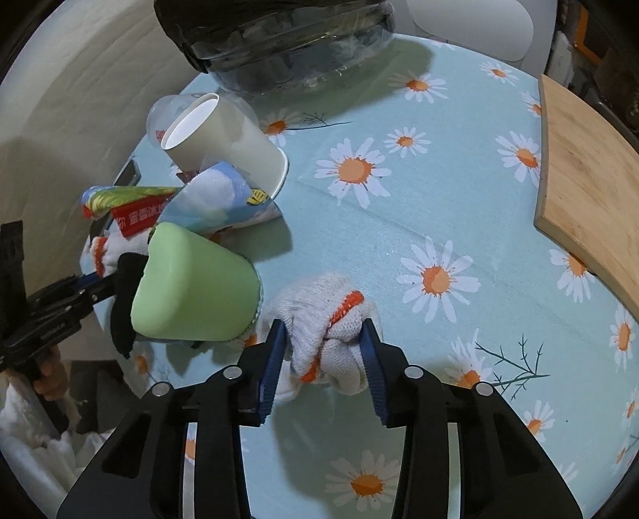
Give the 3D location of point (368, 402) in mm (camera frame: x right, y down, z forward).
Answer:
(32, 87, 138)

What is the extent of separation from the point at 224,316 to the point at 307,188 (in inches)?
4.55

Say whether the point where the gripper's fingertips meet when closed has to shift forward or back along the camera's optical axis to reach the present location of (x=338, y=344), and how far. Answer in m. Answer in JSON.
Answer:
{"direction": "back", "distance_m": 0.021}

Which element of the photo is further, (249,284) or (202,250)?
(249,284)

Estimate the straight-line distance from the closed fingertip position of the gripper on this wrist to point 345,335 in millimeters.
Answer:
25

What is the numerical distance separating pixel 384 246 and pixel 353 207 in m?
0.038

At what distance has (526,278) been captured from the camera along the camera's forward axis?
12.5 cm

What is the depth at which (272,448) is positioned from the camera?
0.474 ft

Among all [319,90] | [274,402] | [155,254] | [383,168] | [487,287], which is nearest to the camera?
[155,254]

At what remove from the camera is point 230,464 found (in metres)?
0.039

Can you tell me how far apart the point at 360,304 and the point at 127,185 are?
38.7 cm

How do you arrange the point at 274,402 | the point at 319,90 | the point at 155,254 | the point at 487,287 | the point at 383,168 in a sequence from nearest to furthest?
the point at 155,254 → the point at 487,287 → the point at 274,402 → the point at 383,168 → the point at 319,90

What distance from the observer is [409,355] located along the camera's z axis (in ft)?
0.456

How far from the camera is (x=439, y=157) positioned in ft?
0.541

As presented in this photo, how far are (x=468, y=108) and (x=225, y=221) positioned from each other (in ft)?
0.780

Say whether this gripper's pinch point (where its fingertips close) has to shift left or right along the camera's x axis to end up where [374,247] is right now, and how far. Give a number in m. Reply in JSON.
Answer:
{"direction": "right", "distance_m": 0.037}

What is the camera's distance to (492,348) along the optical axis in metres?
0.123

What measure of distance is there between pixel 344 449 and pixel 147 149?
49.0 cm

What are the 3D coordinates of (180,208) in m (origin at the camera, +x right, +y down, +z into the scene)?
(-0.082, -0.034, 0.126)

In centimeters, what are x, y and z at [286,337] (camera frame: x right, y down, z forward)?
(-1.5, 3.3, 11.1)

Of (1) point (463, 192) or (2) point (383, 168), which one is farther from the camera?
(2) point (383, 168)

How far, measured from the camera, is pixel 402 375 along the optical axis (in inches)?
2.87

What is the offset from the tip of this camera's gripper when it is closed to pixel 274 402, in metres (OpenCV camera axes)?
(-0.033, 0.061, 0.025)

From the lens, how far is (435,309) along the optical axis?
14.1 cm

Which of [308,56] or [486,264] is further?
[308,56]

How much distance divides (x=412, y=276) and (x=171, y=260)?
0.461 ft

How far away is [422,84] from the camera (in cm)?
18.9
